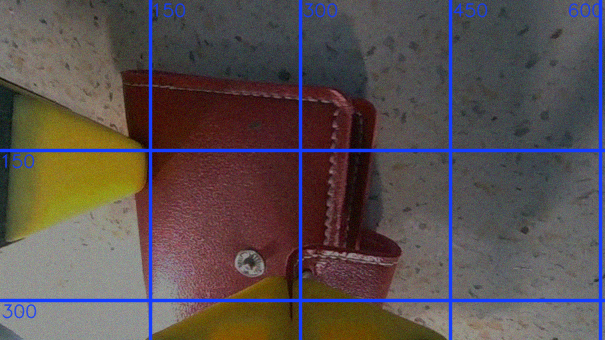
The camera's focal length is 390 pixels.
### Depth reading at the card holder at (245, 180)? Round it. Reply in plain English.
From the look of it, the card holder at (245, 180) is 11 centimetres from the camera.

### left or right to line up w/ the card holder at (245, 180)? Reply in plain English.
Relative to my fingers, the card holder at (245, 180) is on my left.

